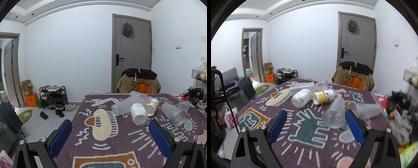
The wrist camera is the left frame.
> Can you tell how far the white cup @ (138, 114) is from the camera in cm?
32.8
> How much distance lies between the yellow-print cup @ (151, 106) and the white cup @ (138, 114), point to point in cm?
10.6
> From the desk @ (109, 153), how far is the long frosted cup @ (124, 105) in cm?
24.8
> Estimate the distance between the camera and the yellow-print cup @ (151, 106). In cm, please.
38.2
